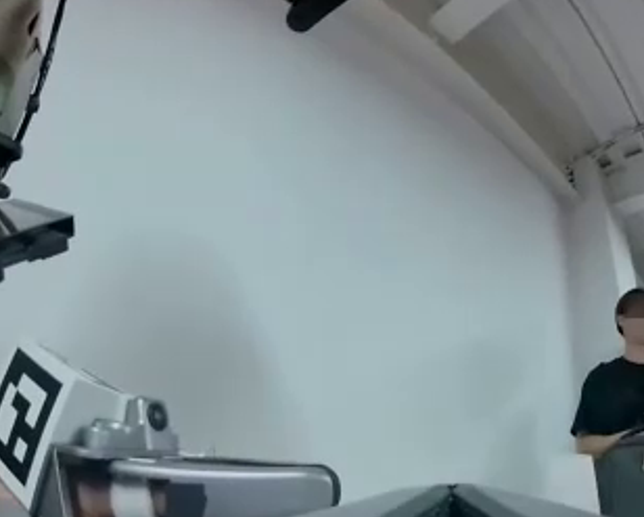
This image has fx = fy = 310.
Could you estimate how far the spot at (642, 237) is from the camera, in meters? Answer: From the viewpoint of this photo, the spot at (642, 237) is 2.084 meters away.
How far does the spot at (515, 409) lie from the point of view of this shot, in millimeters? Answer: From where the picture was taken, the spot at (515, 409) is about 870 millimeters away.
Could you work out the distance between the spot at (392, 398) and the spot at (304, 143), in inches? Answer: In the real scene, the spot at (392, 398) and the spot at (304, 143) are separated by 27.6 inches, point to point.
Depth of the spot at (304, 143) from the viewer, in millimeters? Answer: From the viewpoint of this photo, the spot at (304, 143) is 892 millimeters away.
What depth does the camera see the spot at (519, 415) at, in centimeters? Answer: From the lens, the spot at (519, 415) is about 86.6 centimeters away.
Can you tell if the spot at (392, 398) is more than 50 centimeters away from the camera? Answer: yep
